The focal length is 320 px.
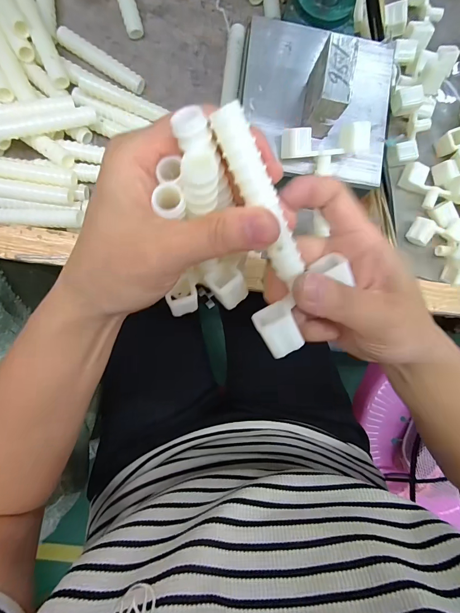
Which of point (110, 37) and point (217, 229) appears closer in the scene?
point (217, 229)

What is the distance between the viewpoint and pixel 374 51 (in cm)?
26.8

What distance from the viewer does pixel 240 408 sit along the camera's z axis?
0.418m

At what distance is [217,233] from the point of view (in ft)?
0.457

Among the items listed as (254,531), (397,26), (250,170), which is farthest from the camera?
(397,26)

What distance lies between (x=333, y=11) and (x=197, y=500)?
1.390 ft

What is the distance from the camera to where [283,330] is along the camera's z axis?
15.6cm

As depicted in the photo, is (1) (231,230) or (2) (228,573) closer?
(1) (231,230)

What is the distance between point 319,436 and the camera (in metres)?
0.372

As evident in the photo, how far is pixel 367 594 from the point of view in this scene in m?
0.191

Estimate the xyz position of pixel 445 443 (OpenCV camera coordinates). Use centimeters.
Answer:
(18.4, 11.7, 27.1)

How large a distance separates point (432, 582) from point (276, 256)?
0.212 metres

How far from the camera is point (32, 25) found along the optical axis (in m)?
0.255

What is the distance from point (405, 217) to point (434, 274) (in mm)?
66

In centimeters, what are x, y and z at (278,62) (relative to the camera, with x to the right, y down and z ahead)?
(3.9, -19.7, 25.6)

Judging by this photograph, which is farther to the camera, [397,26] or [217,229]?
[397,26]

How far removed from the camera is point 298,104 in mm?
256

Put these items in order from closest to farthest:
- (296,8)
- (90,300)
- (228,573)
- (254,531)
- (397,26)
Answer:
1. (90,300)
2. (228,573)
3. (254,531)
4. (296,8)
5. (397,26)

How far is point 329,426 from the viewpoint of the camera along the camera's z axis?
387 millimetres

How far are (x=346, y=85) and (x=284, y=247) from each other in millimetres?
147

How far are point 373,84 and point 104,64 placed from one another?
0.233 meters

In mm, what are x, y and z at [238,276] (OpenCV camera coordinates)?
(5, -17, 182)

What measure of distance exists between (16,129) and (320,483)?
37.1 cm
